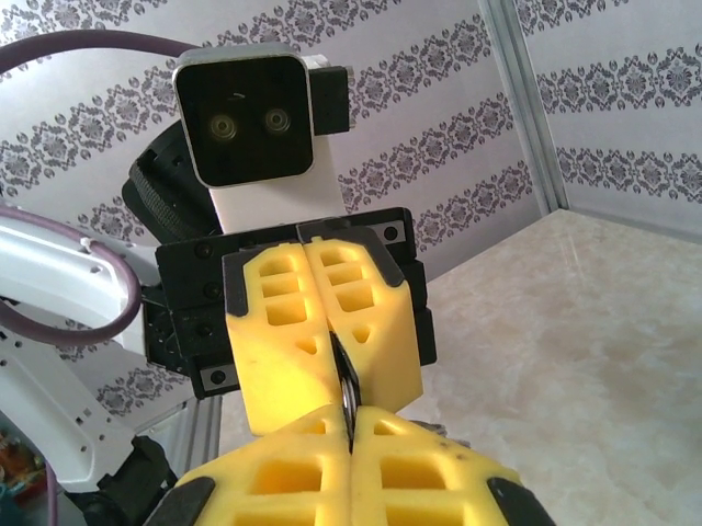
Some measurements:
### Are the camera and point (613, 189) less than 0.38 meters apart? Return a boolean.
False

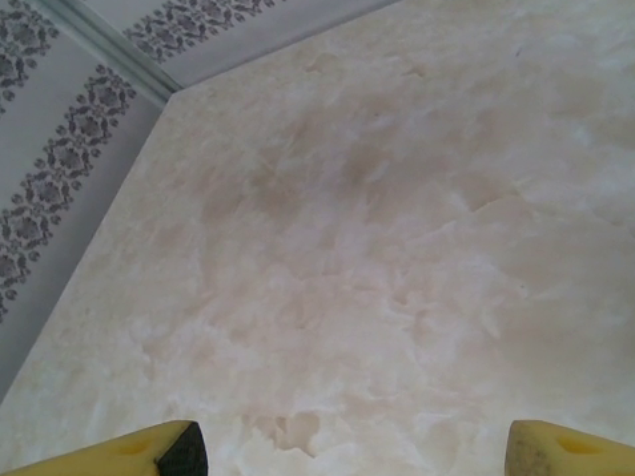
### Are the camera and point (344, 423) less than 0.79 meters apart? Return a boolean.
True

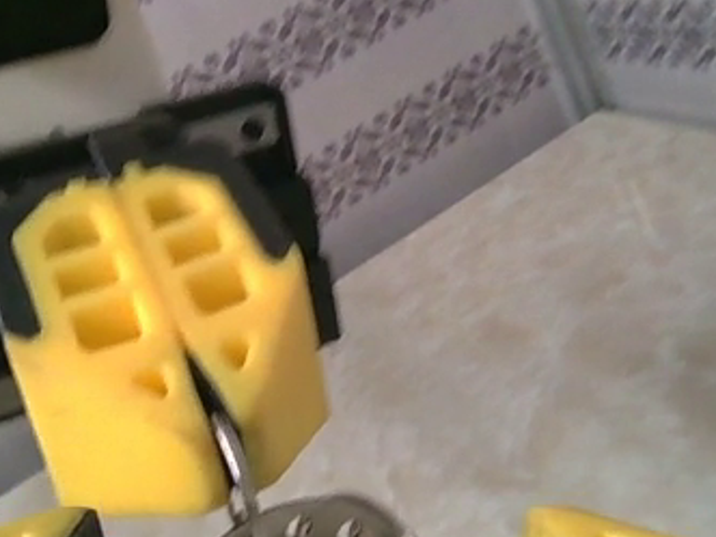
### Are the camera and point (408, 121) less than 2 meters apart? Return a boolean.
True

